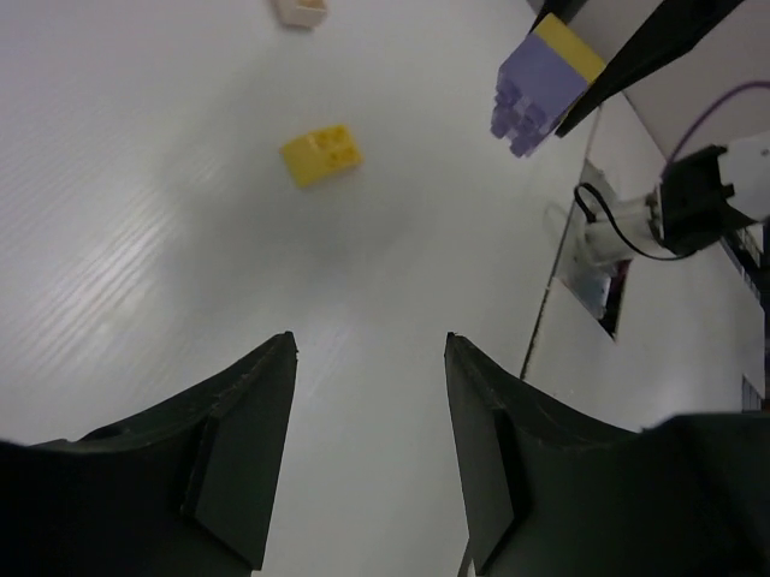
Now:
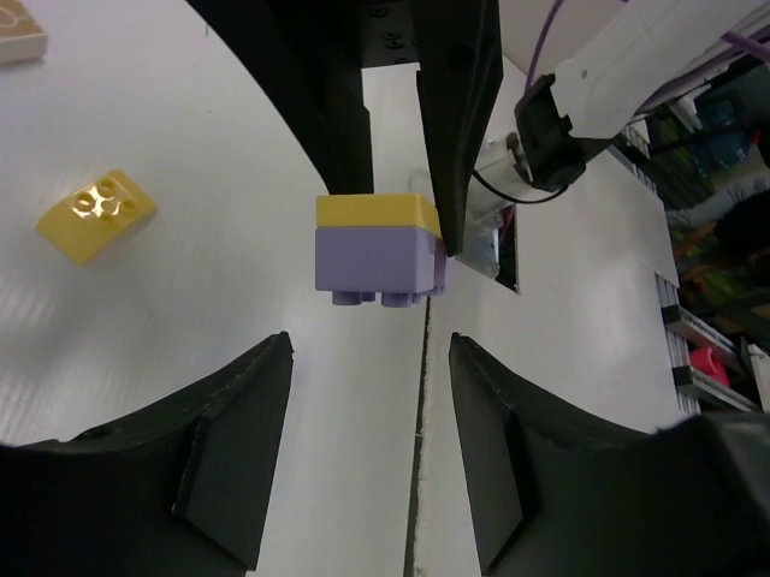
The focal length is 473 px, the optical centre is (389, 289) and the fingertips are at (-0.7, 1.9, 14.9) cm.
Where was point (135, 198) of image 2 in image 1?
[354, 148]
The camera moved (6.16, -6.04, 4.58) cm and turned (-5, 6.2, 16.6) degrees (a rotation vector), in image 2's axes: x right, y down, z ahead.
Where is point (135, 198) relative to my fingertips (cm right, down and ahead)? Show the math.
Same point in image 1: (354, 148)
Lens distortion: small
With the camera's turn undone = (354, 148) rotated by (5, -6.2, -16.6) degrees = (254, 124)
Shift in x = 254 - 135 = 119 px
Pixels from centre = 254 - 389 = -135 px
Depth = (focal length * move right - pixels from centre * move ahead) / shift = (473 * 6.16 - (-135) * 4.58) / 119 = (2913.68 - (-618.3)) / 119 = 3531.98 / 119 = 29.7 cm
Right of the camera ~ -16.1 cm
Down from the camera ~ -5.7 cm
Offset = (right, down, depth) - fingertips = (-16.1, -5.7, 29.7) - (-0.7, 1.9, 14.9) = (-15.4, -7.6, 14.8) cm
Is that point where the fingertips would close? no
